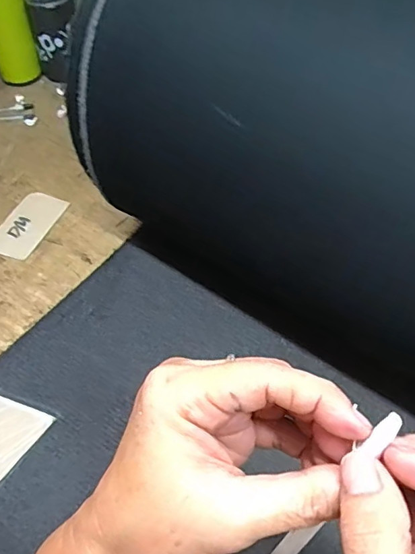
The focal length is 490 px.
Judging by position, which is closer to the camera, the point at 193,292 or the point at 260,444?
the point at 260,444

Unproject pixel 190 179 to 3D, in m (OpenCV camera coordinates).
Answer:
(-0.018, -0.092, 0.483)

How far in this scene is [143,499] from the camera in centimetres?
17.0

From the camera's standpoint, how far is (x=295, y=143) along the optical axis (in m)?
0.501

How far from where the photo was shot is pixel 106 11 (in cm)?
37.0

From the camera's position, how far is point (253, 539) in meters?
0.166

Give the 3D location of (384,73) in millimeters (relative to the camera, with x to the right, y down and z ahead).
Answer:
(156, -181, 479)

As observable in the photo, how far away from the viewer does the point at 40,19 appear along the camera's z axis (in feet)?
2.238

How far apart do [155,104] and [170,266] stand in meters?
0.167

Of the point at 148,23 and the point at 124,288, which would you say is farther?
the point at 124,288

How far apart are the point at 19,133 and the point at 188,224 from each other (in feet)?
1.104

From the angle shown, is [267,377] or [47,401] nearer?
[267,377]

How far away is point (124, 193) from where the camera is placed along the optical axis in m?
0.469

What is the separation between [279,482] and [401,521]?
0.129 ft

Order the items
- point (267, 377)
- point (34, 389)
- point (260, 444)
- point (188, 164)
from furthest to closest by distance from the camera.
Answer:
1. point (188, 164)
2. point (34, 389)
3. point (260, 444)
4. point (267, 377)

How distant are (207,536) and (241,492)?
19 millimetres

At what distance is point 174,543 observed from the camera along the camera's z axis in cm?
16.8

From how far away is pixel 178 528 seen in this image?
16.8 cm

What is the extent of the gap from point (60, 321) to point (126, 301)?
0.069 metres

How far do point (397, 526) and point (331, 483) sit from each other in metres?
0.025

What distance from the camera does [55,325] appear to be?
0.475 meters

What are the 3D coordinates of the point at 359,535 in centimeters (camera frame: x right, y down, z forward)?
(4.6, 7.9, 15.1)

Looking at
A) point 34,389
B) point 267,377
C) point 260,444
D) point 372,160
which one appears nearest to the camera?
point 267,377
